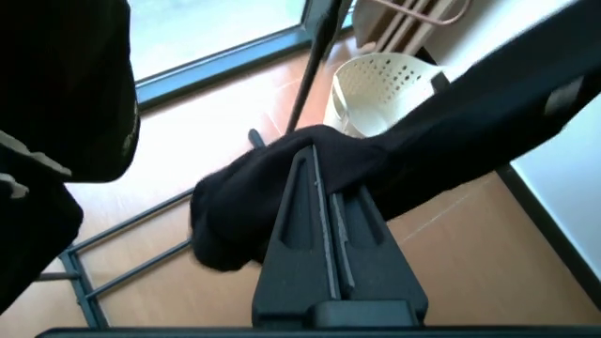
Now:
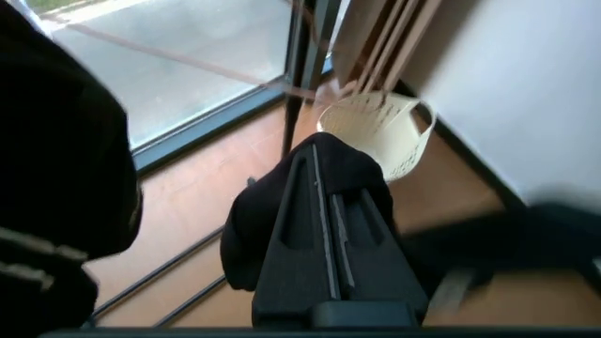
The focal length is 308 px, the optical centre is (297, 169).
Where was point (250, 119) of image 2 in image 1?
[260, 67]
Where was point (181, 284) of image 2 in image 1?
[171, 229]
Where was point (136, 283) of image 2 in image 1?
[124, 221]
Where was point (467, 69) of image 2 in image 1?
[500, 43]
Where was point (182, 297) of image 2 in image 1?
[171, 241]
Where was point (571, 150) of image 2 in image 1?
[594, 142]
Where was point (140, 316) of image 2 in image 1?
[126, 255]
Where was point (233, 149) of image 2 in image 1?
[239, 97]
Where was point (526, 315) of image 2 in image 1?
[512, 301]
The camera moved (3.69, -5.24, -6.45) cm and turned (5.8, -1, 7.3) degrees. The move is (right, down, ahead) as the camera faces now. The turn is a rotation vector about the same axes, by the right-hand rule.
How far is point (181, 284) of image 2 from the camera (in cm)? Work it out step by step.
In image 1: (171, 229)
Lens distortion: small
Corrected for the turn = (171, 229) rotated by (-5.8, 1, -7.3) degrees = (185, 277)
Disparity in y = 277 - 284 = -7 px, too small to triangulate
Depth by eye ≈ 111.6 cm
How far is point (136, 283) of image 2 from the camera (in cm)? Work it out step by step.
In image 1: (124, 221)
Lens distortion: small
Corrected for the turn = (124, 221) rotated by (-5.8, 1, -7.3) degrees = (137, 275)
Disparity in y = 275 - 283 = -8 px, too small to triangulate
Depth by eye ≈ 109.7 cm
